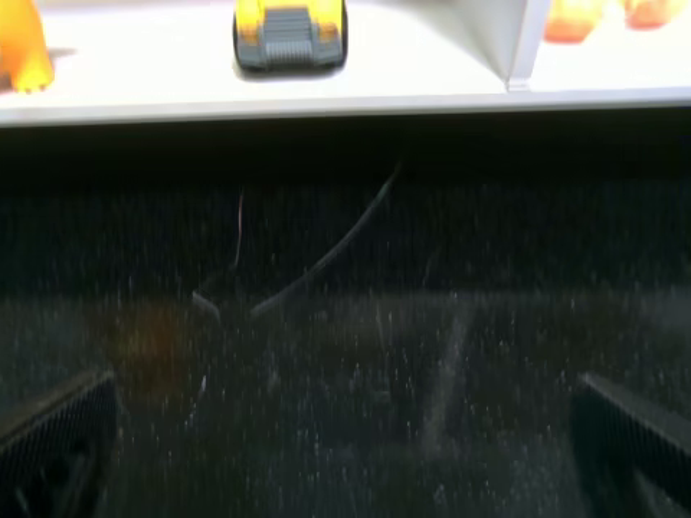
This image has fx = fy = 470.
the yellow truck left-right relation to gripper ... left
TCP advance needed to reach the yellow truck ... 21.0 centimetres
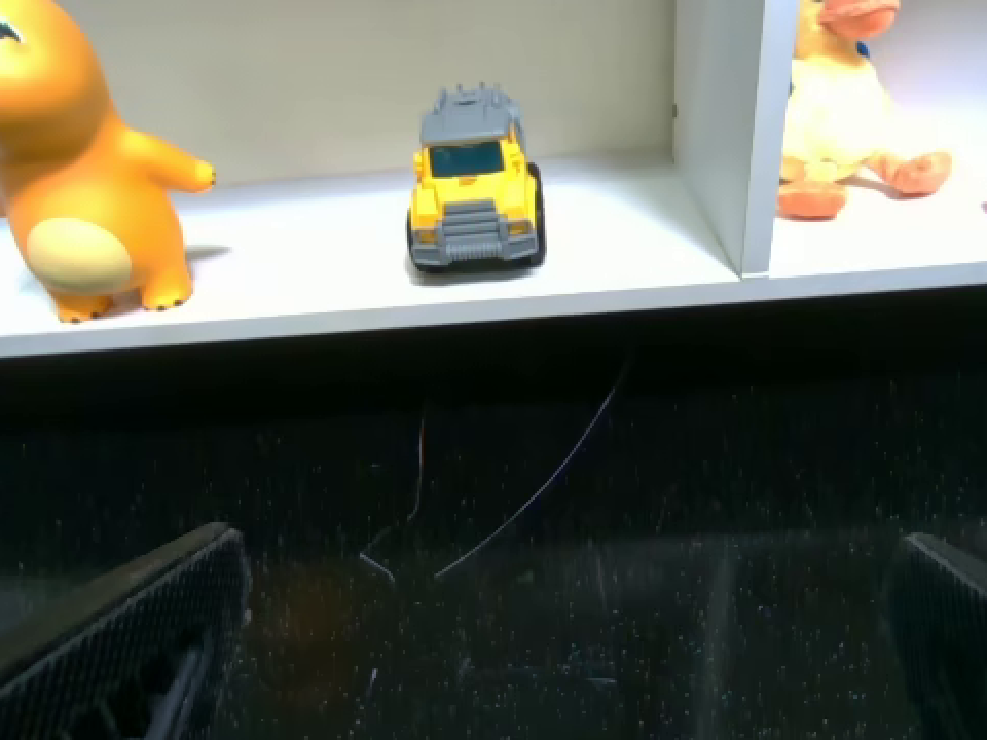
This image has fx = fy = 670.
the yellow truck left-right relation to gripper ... left
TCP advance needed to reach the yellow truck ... 23.3 centimetres
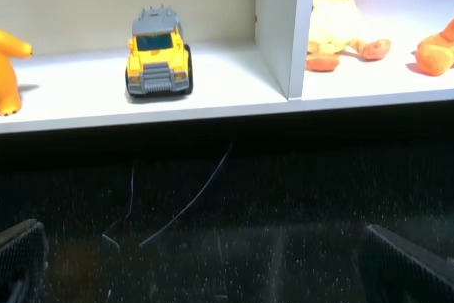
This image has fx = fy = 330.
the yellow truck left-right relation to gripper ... left
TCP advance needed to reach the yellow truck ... 23.0 centimetres
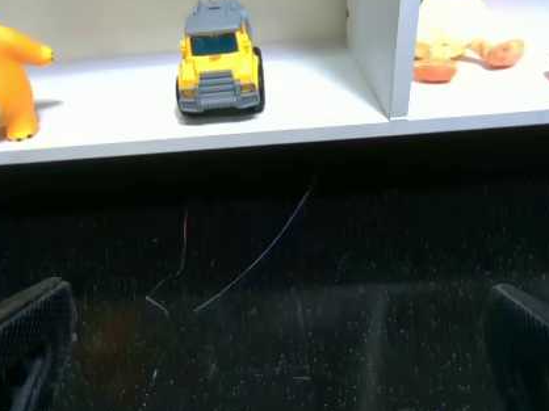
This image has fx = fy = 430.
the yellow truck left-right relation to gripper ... left
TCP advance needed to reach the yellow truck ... 23.4 centimetres
